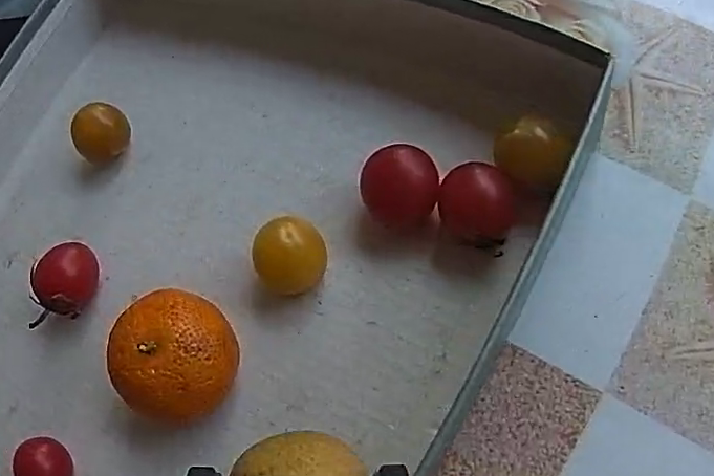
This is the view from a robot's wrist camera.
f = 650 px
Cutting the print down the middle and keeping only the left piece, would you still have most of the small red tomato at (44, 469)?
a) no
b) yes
b) yes
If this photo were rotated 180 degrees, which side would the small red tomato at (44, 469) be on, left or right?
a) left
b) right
b) right
